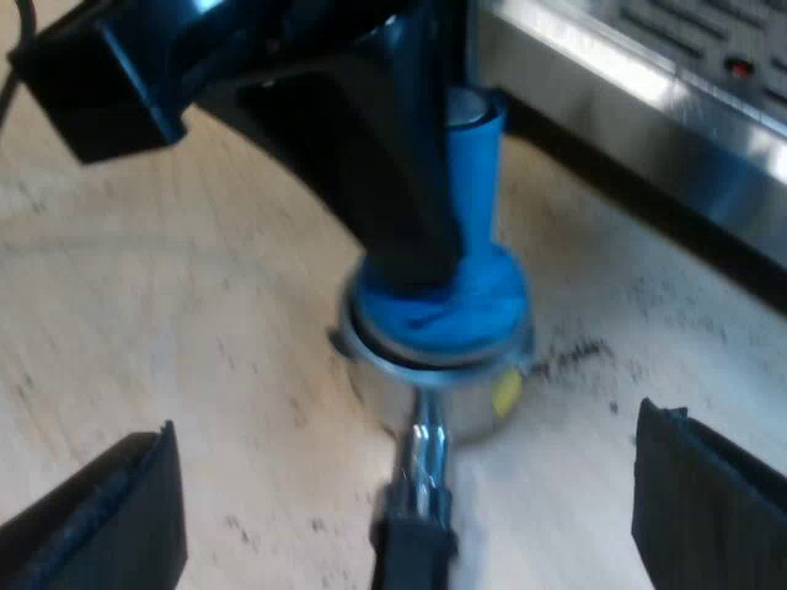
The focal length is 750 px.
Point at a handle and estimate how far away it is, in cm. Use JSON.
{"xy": [413, 547], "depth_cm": 20.1}
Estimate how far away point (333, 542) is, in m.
0.230
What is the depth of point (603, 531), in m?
0.230
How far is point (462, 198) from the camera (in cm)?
19.7
